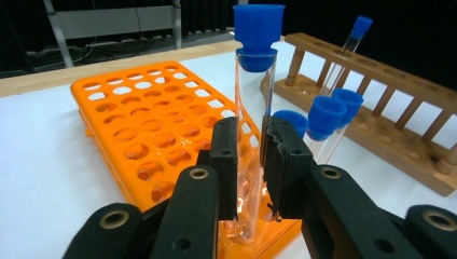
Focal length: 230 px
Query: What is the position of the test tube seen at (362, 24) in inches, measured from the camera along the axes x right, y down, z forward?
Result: [5.7, -4.5, 9.9]
